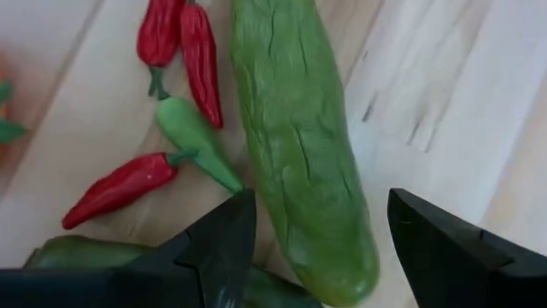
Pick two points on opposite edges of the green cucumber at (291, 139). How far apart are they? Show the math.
True span ~ 4.0 cm
Opposite edges: (248, 149), (346, 128)
Span in the image = sqrt((346 - 248)**2 + (149 - 128)**2) = 100 px
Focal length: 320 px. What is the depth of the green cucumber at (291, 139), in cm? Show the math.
Distance = focal length * true span / span in the image = 320 * 4.0 / 100 = 12.8 cm
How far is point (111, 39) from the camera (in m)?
0.148
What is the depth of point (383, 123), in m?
0.163
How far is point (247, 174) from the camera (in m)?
0.153
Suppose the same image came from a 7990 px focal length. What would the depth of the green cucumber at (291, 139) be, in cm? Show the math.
Distance = focal length * true span / span in the image = 7990 * 4.0 / 100 = 319.6 cm
